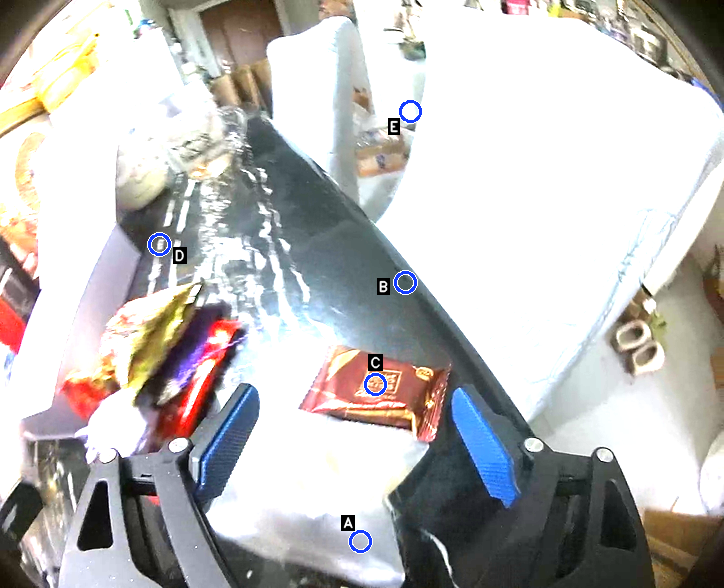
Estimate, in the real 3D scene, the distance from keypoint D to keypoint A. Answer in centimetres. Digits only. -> 34.6
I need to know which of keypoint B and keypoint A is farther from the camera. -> keypoint B
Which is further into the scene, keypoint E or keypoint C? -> keypoint E
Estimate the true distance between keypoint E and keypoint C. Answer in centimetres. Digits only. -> 214.8
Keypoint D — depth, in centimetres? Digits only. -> 26.7
